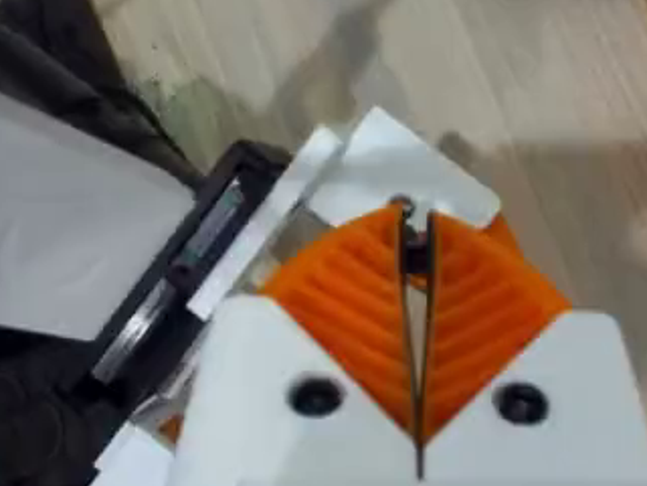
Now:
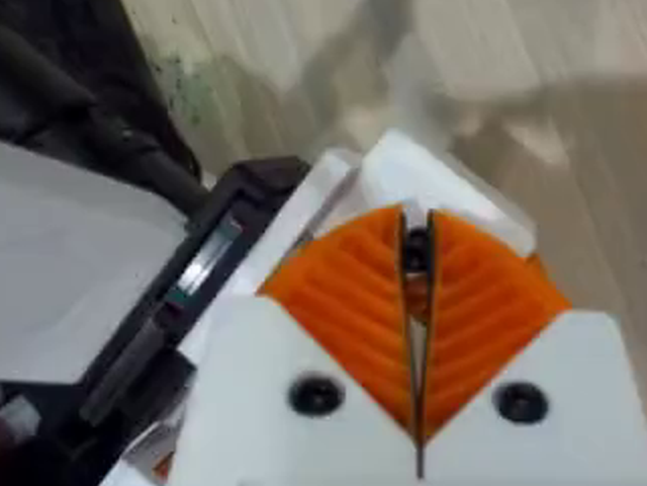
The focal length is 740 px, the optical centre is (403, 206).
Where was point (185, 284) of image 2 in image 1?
[194, 247]
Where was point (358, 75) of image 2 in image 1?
[328, 93]
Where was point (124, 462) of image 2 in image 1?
[130, 424]
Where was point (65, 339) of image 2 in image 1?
[87, 293]
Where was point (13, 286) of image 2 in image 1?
[51, 242]
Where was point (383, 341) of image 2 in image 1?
on the gripper
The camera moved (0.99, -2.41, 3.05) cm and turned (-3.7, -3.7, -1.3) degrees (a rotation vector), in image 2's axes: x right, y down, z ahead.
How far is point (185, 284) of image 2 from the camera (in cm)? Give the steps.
Same point in image 1: (194, 247)
Lens distortion: small
With the camera's turn undone = (194, 247) rotated by (3.7, 3.7, 1.3) degrees = (245, 195)
Shift in y = 195 - 284 = -89 px
Pixels from centre = 195 - 206 = -11 px
Depth = (focal length * move down - pixels from centre * move ahead) / shift = (740 * (-2.41) - (-11) * 3.05) / (-89) = (-1783.4 - (-33.55)) / (-89) = -1749.85 / (-89) = 19.7 cm
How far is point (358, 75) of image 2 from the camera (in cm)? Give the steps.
Same point in image 1: (328, 93)
Lens distortion: small
With the camera's turn undone = (328, 93) rotated by (3.7, 3.7, 1.3) degrees = (379, 43)
Shift in y = 43 - 75 = -32 px
Pixels from centre = 43 - 206 = -163 px
Depth = (focal length * move down - pixels from centre * move ahead) / shift = (740 * (-2.41) - (-163) * 3.05) / (-32) = (-1783.4 - (-497.15)) / (-32) = -1286.25 / (-32) = 40.2 cm
